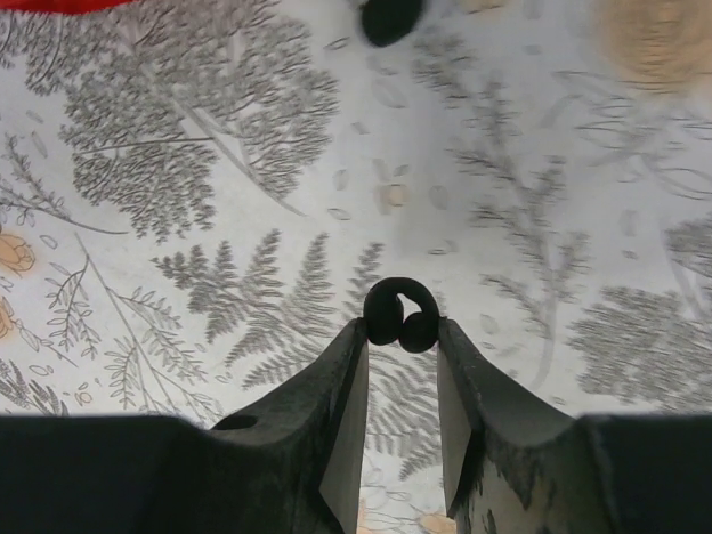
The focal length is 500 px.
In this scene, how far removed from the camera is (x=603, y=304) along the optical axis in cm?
16.5

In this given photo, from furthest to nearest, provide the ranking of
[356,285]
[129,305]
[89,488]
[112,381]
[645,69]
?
[112,381] > [129,305] > [356,285] > [645,69] > [89,488]

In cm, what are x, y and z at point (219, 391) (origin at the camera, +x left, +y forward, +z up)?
(5.9, 22.1, -5.5)

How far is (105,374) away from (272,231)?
11.3 centimetres

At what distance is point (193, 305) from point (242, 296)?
0.073 feet

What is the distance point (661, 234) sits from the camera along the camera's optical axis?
0.494ft

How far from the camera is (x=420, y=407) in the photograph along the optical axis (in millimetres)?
201

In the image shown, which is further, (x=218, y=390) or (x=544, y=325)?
(x=218, y=390)

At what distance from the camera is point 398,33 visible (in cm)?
14.2

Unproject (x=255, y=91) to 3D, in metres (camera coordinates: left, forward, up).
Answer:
(0.032, 0.162, 0.056)

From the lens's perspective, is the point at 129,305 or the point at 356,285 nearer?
the point at 356,285

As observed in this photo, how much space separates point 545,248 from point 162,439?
0.150m

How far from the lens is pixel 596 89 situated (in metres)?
0.138

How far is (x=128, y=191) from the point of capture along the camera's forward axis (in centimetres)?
18.8

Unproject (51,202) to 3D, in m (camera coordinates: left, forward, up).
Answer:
(0.115, 0.198, 0.024)

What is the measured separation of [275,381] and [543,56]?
0.159 m

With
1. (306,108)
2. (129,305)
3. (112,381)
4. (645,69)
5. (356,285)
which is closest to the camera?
(645,69)

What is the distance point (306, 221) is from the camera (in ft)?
0.582

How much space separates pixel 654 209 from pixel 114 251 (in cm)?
19.6

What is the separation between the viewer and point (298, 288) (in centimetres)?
19.0

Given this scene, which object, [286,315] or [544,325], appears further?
[286,315]

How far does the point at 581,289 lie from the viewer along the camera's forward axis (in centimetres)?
16.4

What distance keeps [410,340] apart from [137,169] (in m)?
0.116
